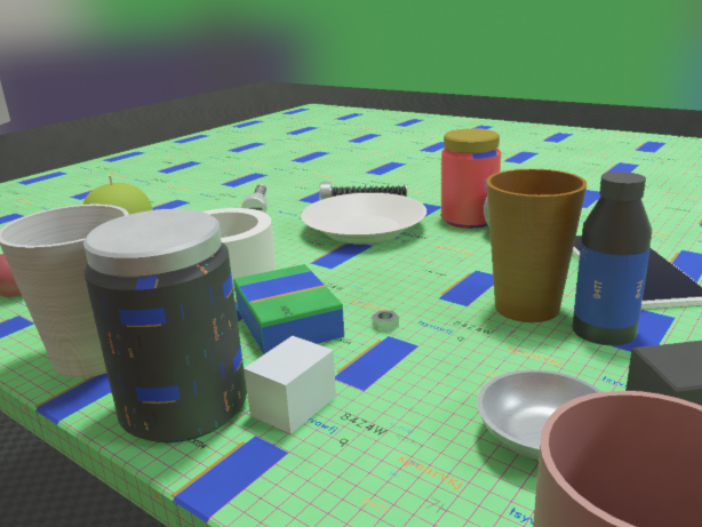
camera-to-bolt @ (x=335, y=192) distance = 32.2 in
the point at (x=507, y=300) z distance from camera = 20.9 in
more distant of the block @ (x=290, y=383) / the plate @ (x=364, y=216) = the plate
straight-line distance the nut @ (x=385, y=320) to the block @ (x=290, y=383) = 5.5 in
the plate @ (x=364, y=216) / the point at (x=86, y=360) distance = 15.2 in
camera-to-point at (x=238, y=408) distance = 16.8 in
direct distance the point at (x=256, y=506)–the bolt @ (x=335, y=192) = 20.2 in
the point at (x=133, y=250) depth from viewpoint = 14.2 in
